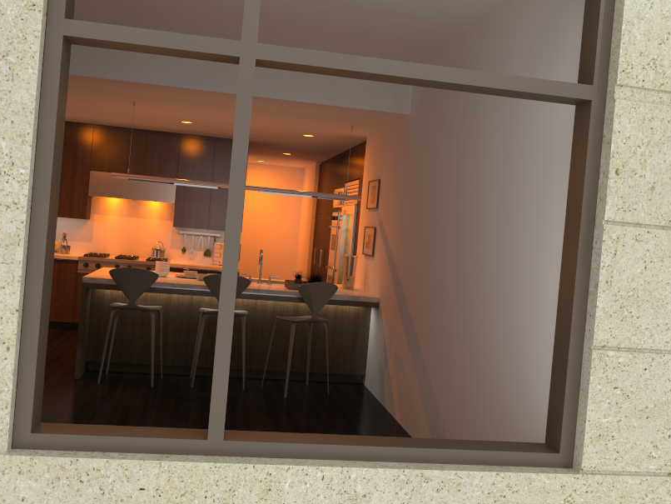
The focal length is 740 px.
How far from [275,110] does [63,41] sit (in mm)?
4127

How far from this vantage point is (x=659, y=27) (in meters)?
3.11

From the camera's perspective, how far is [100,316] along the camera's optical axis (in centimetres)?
694

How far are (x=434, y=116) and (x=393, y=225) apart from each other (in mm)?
1325

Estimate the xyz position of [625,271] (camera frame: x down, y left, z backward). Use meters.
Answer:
(0.08, -1.24, -3.14)

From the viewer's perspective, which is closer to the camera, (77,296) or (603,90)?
(603,90)

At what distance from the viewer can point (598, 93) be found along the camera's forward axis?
316cm

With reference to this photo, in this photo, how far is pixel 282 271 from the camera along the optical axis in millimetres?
13742

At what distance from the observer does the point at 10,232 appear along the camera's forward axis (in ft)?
9.18

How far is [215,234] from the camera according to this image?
9984 millimetres

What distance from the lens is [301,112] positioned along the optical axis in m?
6.93

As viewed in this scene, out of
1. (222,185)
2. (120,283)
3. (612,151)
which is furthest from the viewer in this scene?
(222,185)

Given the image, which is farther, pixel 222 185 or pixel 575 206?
pixel 222 185

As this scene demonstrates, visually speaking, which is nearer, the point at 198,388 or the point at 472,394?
the point at 472,394

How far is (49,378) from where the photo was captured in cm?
658

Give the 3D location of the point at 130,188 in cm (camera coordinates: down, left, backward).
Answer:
(-81, 263, -952)

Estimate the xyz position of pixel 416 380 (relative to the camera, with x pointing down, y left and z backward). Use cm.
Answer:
(98, -62, -564)

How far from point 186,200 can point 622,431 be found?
24.1 feet

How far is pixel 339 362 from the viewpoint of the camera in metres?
7.34

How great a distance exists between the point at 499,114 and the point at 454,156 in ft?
2.58

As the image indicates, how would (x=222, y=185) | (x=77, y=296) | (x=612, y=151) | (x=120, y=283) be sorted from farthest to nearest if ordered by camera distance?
(x=77, y=296) → (x=222, y=185) → (x=120, y=283) → (x=612, y=151)

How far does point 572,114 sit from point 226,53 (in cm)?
166

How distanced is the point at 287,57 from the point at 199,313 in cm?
449
